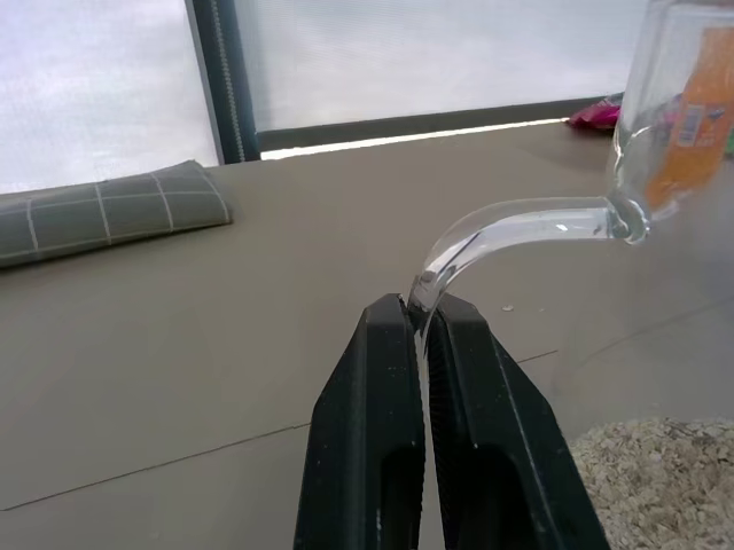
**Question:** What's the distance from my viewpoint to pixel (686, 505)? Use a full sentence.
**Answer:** Along the camera's viewing axis, pixel (686, 505) is 0.121 meters out.

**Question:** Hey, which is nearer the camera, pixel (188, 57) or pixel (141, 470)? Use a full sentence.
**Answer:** Looking at pixel (188, 57) and pixel (141, 470), what sits nearer the lens is pixel (141, 470).

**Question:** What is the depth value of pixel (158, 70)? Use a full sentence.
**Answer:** The depth of pixel (158, 70) is 0.585 meters.

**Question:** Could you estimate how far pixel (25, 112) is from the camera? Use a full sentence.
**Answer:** From the look of it, pixel (25, 112) is 0.554 meters from the camera.

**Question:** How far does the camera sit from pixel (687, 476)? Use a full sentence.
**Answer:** The distance from the camera to pixel (687, 476) comes out to 0.128 meters.

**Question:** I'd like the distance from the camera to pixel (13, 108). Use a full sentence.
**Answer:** The distance between the lens and pixel (13, 108) is 0.548 meters.

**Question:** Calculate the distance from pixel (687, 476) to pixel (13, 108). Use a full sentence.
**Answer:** The direct distance between pixel (687, 476) and pixel (13, 108) works out to 0.727 meters.

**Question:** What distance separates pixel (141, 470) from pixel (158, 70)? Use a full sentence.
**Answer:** Between pixel (141, 470) and pixel (158, 70), the distance is 0.587 meters.

